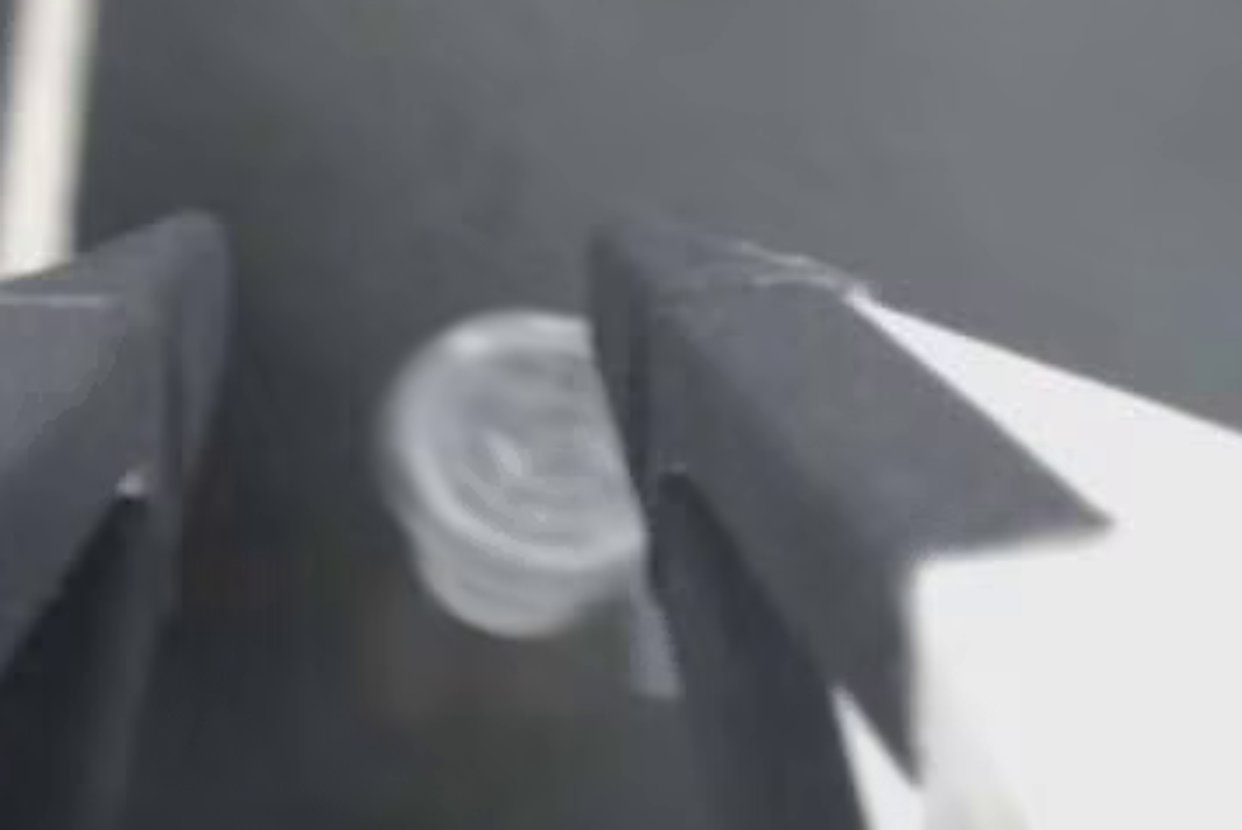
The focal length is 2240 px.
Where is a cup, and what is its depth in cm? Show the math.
Position in the image: (523, 467)
Endpoints: (462, 323), (548, 637)
Size in pixels = √((548 − 462)² + (637 − 323)²) = 326 px
Physical size ≈ 4.8 cm
Depth = focal length × physical size / size in pixels = 2240 × 4.8 / 326 = 33.0 cm
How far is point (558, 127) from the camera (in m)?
0.40
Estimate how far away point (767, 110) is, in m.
0.41
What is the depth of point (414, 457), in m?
0.31
